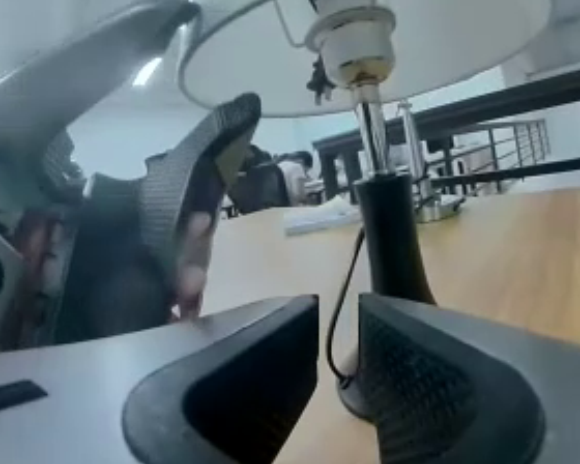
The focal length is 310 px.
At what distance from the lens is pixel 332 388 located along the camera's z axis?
0.240m

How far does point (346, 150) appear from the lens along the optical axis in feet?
3.957

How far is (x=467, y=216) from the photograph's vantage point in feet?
1.816

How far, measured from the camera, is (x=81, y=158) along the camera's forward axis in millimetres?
5363

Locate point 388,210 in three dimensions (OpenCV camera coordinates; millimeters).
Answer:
(54, -11, 169)

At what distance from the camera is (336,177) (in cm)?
133.5

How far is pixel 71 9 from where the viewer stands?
2.997 metres

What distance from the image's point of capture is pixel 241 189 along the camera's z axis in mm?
2105

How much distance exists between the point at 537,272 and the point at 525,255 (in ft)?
0.170

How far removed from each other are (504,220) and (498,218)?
1.9cm

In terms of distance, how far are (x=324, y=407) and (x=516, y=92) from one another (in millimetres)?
881

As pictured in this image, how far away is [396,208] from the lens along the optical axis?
6.61 inches

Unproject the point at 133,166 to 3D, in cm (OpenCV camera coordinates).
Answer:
(-309.9, -115.5, 585.9)

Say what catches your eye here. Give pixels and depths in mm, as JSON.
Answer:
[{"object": "stem", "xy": [371, 141], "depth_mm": 163}]
